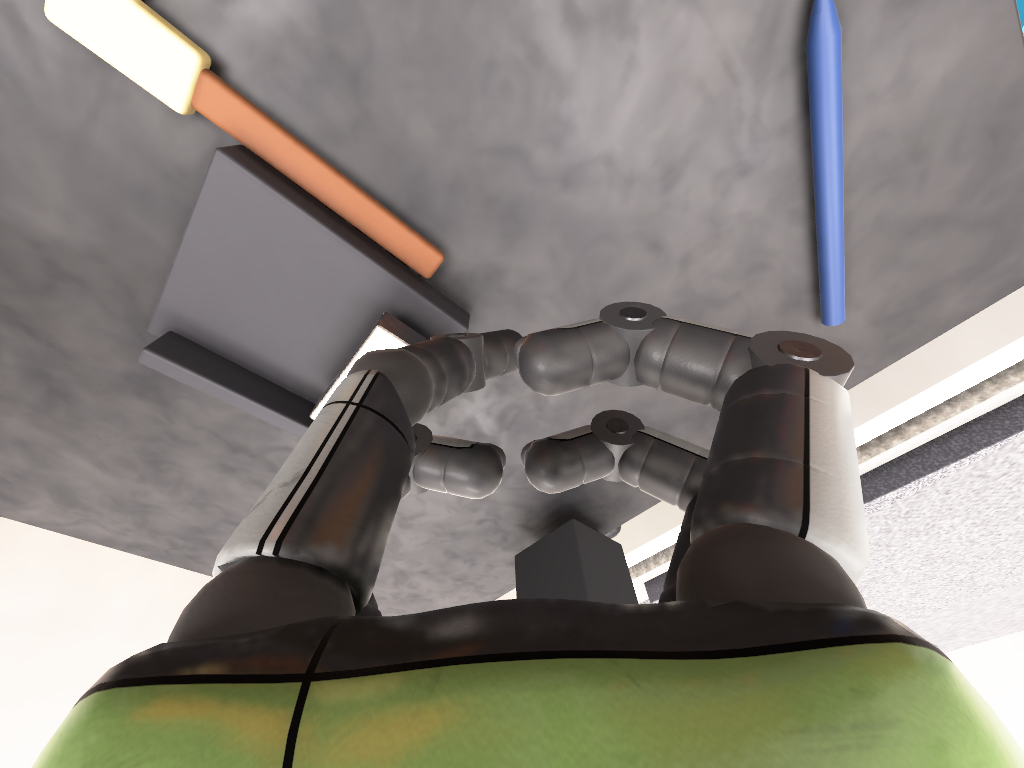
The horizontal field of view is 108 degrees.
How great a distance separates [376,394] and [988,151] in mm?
326

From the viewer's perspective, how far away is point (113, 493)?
325 mm

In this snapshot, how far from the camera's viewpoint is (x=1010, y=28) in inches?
6.63

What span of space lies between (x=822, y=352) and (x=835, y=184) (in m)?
0.186

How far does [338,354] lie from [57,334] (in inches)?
7.15

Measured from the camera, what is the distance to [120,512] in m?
0.341

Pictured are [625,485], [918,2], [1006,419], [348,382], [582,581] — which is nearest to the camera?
[348,382]

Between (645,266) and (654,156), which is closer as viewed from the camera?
(654,156)

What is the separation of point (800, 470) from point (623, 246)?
0.635 ft

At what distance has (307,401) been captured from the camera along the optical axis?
0.804 feet

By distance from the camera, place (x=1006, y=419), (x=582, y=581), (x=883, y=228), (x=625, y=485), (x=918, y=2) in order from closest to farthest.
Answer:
(x=918, y=2) < (x=883, y=228) < (x=582, y=581) < (x=625, y=485) < (x=1006, y=419)

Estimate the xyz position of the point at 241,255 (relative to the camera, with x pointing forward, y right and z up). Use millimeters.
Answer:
(192, -138, 65)

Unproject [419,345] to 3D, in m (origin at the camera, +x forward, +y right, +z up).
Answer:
(0.093, -0.023, 0.009)

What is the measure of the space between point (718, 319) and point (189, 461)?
0.416 m

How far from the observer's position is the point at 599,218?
20.9 cm

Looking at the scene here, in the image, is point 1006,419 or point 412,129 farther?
point 1006,419

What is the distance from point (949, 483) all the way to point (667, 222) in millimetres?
791

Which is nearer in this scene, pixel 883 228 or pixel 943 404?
pixel 883 228

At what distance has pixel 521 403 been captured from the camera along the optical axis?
0.932 ft

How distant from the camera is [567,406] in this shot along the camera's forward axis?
0.944 ft

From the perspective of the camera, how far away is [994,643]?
3.675 feet

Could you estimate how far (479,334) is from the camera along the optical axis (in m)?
0.116

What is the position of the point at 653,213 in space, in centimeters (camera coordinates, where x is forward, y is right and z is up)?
(20.8, 7.8, 9.4)
